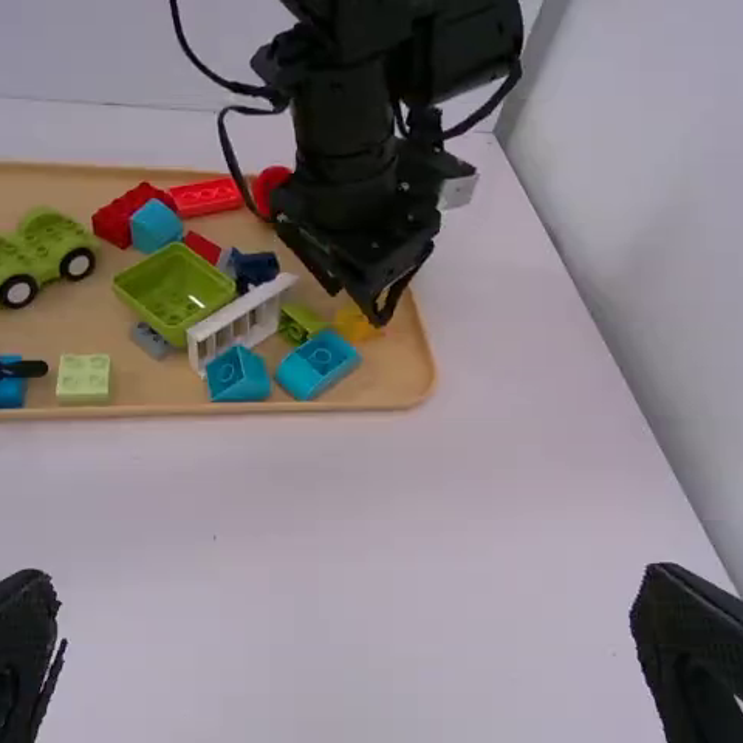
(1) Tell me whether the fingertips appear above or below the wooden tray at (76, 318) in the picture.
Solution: below
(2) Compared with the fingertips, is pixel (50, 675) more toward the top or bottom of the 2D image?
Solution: bottom
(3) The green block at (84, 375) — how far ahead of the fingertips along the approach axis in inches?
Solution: around 11.3 inches
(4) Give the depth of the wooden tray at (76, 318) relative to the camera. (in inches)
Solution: around 17.6 inches
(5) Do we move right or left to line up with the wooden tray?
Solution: left
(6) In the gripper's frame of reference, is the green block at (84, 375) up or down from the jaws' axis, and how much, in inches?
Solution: down 3.9 inches
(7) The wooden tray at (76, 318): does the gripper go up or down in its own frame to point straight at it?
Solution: down
